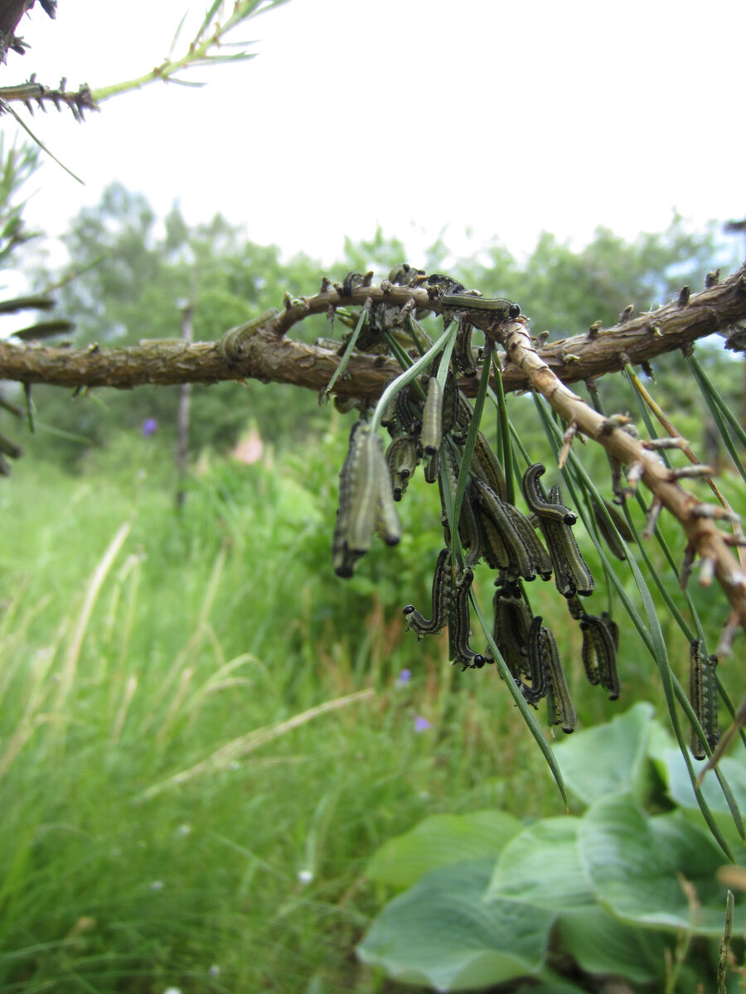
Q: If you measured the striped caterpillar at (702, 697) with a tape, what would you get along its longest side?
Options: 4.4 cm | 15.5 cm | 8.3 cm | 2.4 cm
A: 2.4 cm
